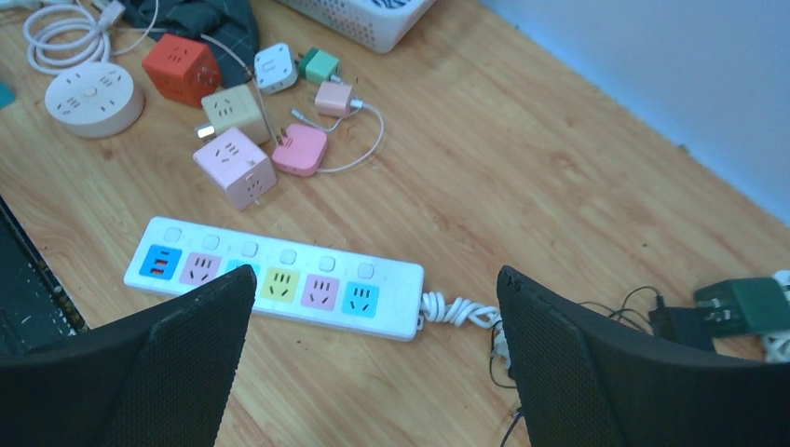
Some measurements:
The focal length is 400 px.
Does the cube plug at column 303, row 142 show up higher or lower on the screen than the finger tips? Higher
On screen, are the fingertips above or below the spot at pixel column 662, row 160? Below
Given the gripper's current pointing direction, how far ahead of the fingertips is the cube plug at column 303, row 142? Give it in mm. 318 mm
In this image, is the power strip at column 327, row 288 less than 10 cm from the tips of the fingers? No
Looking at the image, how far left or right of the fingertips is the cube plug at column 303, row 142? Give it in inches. 4.2 in to the left
